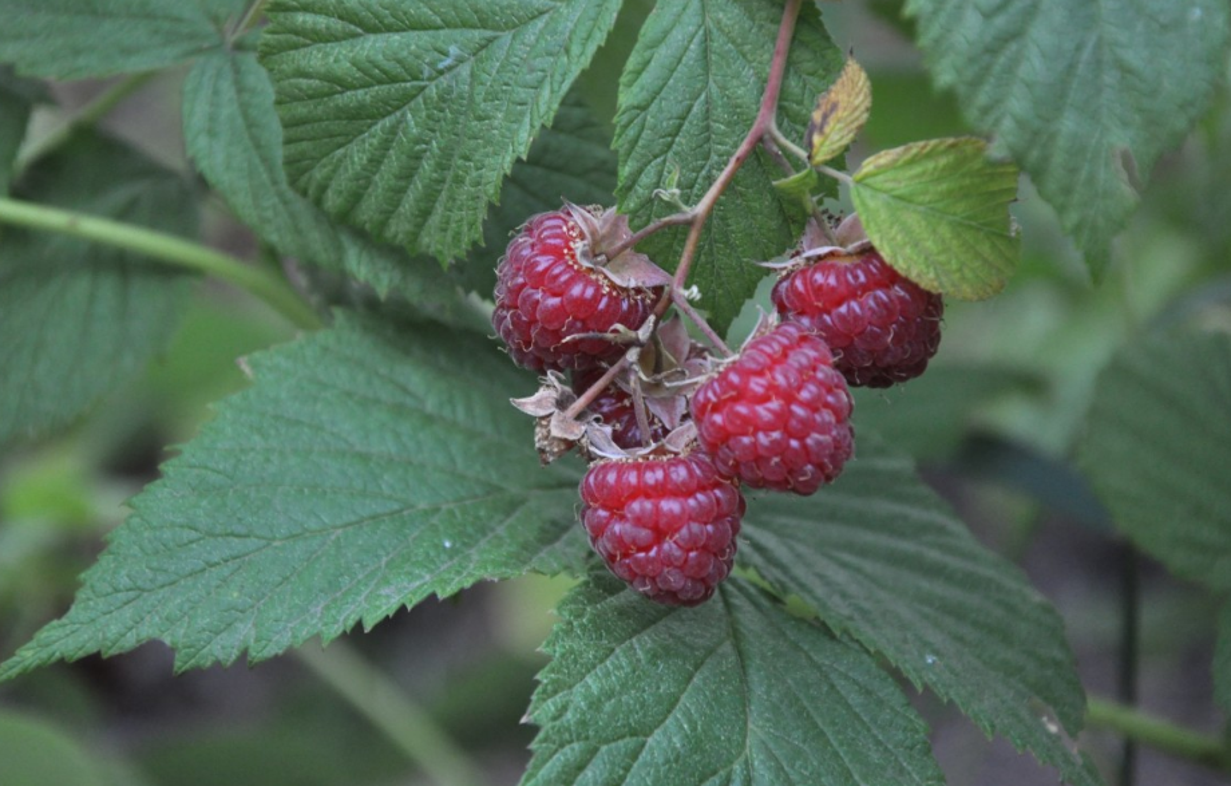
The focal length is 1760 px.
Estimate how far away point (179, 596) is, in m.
0.201
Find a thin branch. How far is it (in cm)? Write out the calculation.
Pixel: (80, 119)
Edge pixels: (14, 168), (157, 71)
Apparent size = sqrt((157 - 14)^2 + (168 - 71)^2) = 173 px
Actual size: about 2.7 cm
Distance from the camera = focal length * actual size / apparent size = 1760 * 2.7 / 173 = 27.5 cm
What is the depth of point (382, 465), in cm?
22.0
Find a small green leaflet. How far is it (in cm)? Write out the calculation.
Pixel: (264, 186)
Edge pixels: (186, 82), (416, 301)
Apparent size = sqrt((416 - 186)^2 + (301 - 82)^2) = 318 px
Actual size: about 4.2 cm
Distance from the camera = focal length * actual size / apparent size = 1760 * 4.2 / 318 = 23.2 cm
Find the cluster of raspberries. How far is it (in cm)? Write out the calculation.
Pixel: (725, 413)
Edge pixels: (521, 364), (926, 364)
Apparent size = 926 - 521 = 405 px
Actual size: about 4.3 cm
Distance from the camera = focal length * actual size / apparent size = 1760 * 4.3 / 405 = 18.7 cm
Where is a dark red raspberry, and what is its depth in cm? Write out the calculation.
Pixel: (561, 297)
Edge pixels: (517, 234), (605, 360)
Apparent size = sqrt((605 - 517)^2 + (360 - 234)^2) = 154 px
Actual size: about 1.7 cm
Distance from the camera = focal length * actual size / apparent size = 1760 * 1.7 / 154 = 19.4 cm
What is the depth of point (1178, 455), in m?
0.269
